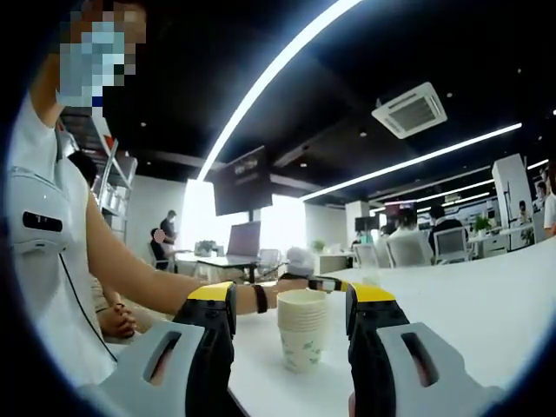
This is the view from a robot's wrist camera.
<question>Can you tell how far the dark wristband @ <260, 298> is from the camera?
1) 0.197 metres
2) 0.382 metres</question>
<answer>2</answer>
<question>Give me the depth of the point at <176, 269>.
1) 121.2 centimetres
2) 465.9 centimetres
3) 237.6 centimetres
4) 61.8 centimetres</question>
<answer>3</answer>
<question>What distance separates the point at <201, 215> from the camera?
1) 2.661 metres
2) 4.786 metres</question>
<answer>2</answer>
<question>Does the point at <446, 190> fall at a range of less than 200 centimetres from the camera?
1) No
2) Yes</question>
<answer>1</answer>
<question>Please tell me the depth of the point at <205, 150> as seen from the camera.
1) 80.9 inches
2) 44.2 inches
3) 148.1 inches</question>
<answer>3</answer>
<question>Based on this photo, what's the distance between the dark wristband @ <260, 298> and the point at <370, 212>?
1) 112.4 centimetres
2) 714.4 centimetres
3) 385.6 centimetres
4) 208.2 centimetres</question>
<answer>2</answer>
